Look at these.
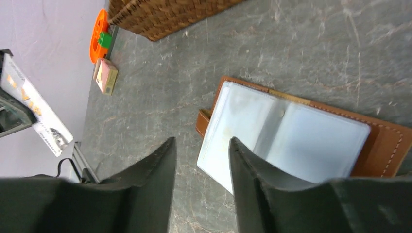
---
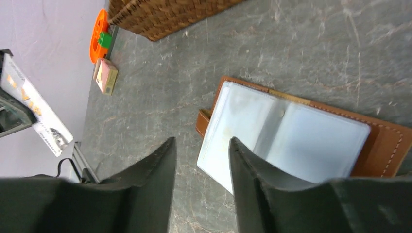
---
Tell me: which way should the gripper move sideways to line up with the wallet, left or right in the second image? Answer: Right.
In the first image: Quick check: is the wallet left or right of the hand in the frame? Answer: Right.
